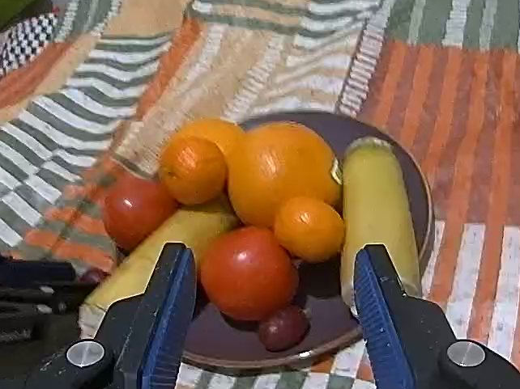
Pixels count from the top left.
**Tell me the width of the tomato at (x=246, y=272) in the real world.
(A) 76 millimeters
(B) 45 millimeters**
(B)

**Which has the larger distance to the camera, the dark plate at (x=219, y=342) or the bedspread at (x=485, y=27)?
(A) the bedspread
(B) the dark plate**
(A)

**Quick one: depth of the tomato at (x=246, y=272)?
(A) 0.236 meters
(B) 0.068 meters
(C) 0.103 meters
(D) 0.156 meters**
(A)

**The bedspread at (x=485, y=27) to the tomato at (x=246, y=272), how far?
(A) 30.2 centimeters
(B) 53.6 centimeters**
(A)

